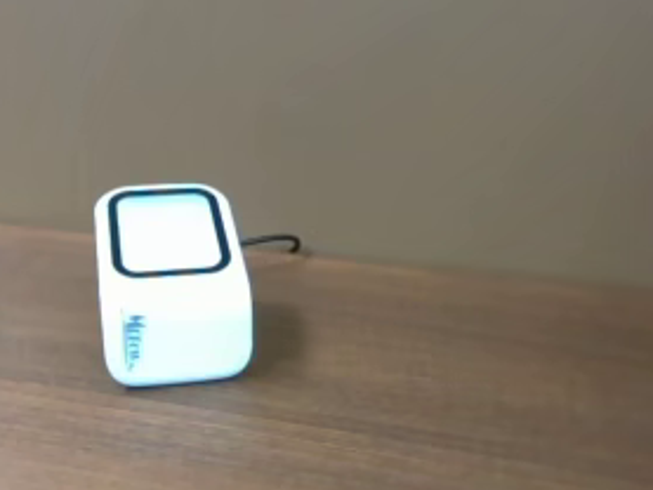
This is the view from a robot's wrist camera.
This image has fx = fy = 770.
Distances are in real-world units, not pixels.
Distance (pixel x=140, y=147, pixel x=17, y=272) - 5.7in
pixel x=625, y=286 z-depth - 24.9in
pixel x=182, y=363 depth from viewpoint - 18.1in
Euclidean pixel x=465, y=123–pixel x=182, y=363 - 11.5in
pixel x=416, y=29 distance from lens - 22.8in
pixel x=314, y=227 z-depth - 25.6in
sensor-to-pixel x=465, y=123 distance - 23.7in
